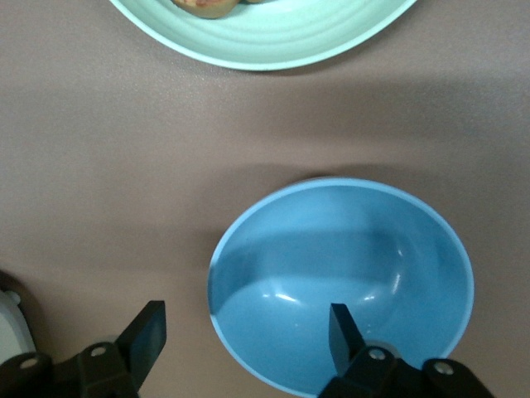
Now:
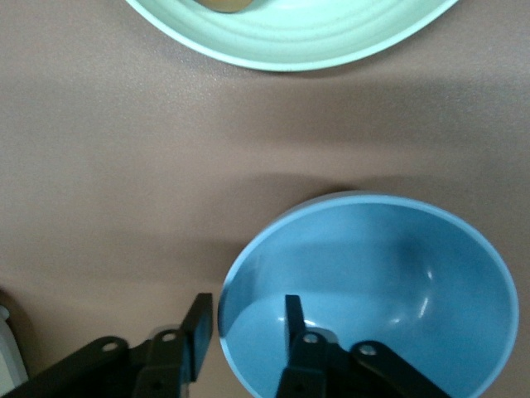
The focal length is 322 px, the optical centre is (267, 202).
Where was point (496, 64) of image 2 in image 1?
[456, 60]
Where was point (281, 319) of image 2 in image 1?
[267, 296]
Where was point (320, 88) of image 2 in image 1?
[298, 85]
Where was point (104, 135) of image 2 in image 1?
[104, 132]
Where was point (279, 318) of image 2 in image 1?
[265, 296]
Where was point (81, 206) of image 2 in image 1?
[84, 198]
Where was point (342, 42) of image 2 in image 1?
[314, 43]
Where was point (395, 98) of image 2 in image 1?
[366, 92]
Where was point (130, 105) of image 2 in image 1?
[126, 104]
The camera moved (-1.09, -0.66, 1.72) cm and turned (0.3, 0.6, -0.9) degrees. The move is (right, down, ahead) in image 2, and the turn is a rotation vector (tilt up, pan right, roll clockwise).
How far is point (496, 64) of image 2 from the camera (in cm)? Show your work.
Match in image 1: (456, 60)
Lens distortion: small
Without the rotation = (456, 60) rotated by (-0.3, -0.6, 0.9) degrees = (453, 66)
Parallax in x = 453 - 496 = -43 px
Pixels from centre = 453 - 267 = 186 px
Depth = (focal length * move right - pixels from centre * move ahead) / parallax = (322 * (-1.09) - 186 * 1.72) / (-43) = (-350.98 - 319.92) / (-43) = -670.9 / (-43) = 15.6 cm
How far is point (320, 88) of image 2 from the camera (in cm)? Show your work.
Match in image 1: (298, 85)
Lens distortion: small
Without the rotation = (298, 85) rotated by (-0.3, -0.6, 0.9) degrees = (296, 87)
Parallax in x = 296 - 320 = -24 px
Pixels from centre = 296 - 267 = 29 px
Depth = (focal length * move right - pixels from centre * move ahead) / parallax = (322 * (-1.09) - 29 * 1.72) / (-24) = (-350.98 - 49.88) / (-24) = -400.86 / (-24) = 16.7 cm
